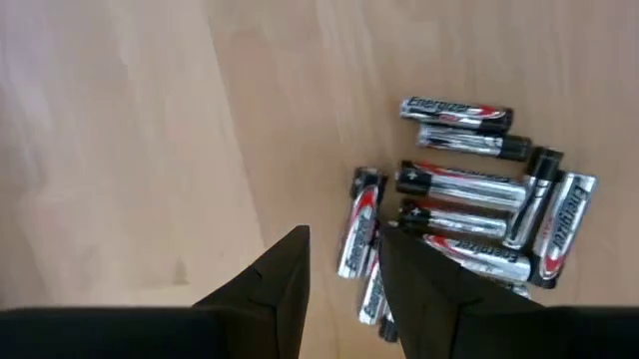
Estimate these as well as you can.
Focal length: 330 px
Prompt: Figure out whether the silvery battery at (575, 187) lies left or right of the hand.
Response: Right.

